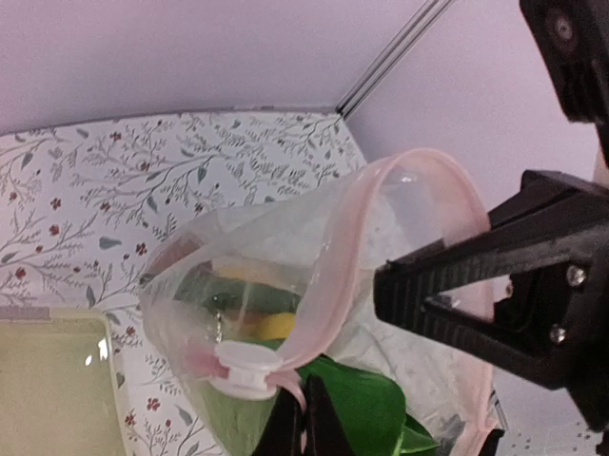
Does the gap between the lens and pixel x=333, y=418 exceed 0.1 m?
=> no
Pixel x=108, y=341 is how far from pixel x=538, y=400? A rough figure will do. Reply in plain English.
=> About 0.82 m, straight-line.
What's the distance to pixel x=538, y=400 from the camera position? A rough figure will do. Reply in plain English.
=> It's roughly 0.51 m from the lens.
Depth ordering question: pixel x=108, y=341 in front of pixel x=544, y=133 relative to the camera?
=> yes
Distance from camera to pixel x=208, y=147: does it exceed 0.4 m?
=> yes
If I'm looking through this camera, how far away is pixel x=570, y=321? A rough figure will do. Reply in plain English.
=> Its depth is about 0.08 m.
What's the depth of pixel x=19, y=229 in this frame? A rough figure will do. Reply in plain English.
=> It's roughly 0.31 m from the lens.
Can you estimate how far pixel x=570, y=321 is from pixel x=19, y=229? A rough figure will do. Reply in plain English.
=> 0.52 m
